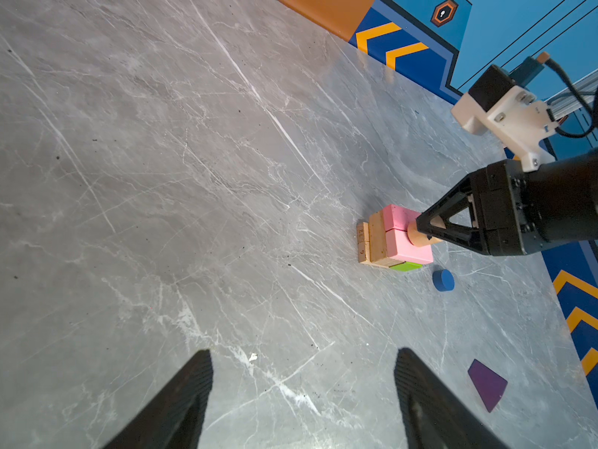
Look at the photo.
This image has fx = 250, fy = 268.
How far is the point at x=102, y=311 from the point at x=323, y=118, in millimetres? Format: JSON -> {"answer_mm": 339}
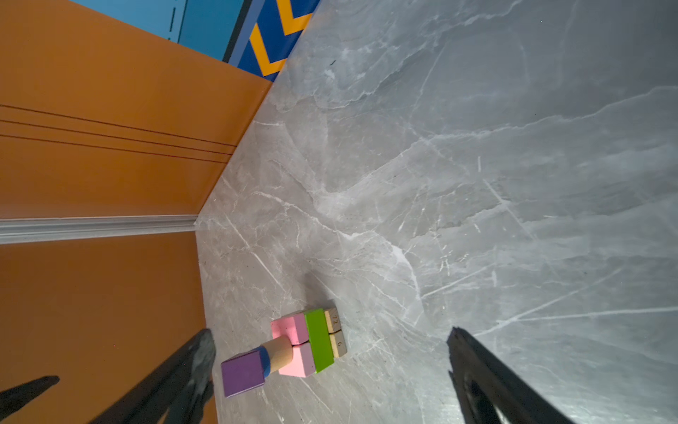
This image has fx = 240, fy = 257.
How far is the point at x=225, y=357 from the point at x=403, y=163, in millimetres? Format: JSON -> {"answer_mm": 641}
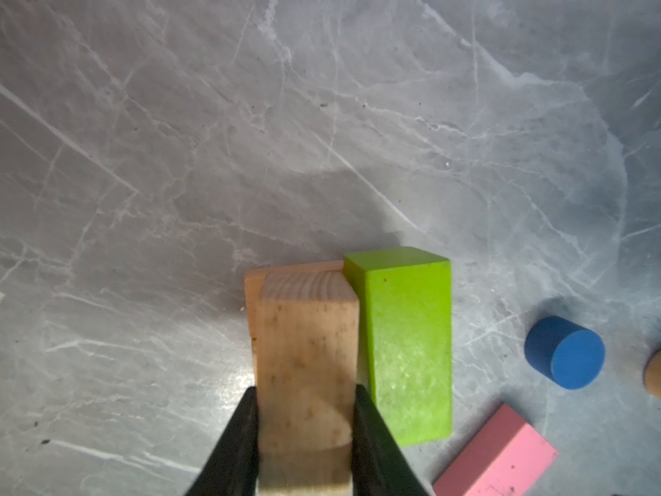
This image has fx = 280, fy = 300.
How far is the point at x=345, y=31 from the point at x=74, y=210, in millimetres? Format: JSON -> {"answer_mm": 134}
